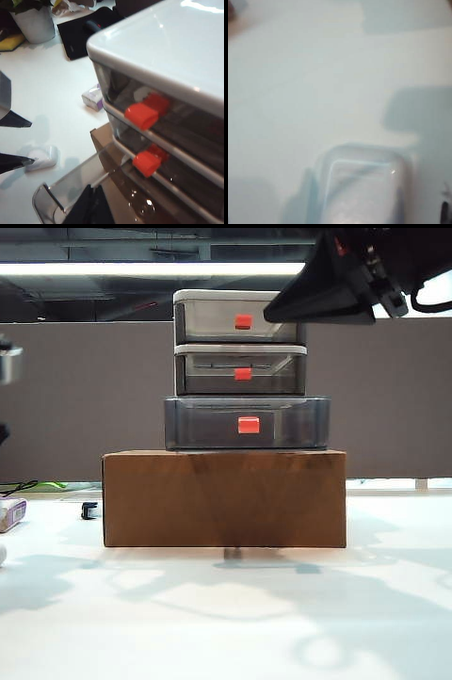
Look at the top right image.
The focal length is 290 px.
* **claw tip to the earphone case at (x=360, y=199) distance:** 42 mm
